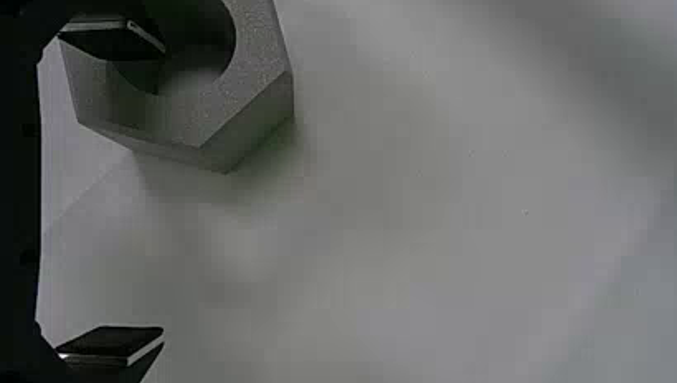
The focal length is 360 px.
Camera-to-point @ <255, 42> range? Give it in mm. Depth: 148 mm.
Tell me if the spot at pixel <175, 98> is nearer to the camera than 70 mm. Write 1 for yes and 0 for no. 0
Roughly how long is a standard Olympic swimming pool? An Olympic swimming pool is 50 metres long.
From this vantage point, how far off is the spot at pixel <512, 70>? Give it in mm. Looks like 216 mm.
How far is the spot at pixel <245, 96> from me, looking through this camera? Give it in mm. Around 146 mm.
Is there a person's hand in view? No, there isn't.
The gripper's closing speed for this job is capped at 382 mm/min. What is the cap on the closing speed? 382 mm/min
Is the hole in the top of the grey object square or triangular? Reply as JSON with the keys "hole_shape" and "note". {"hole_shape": "round", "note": "The hole is neither square nor triangular."}
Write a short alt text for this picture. Gripper beside a grey block on a pale surface
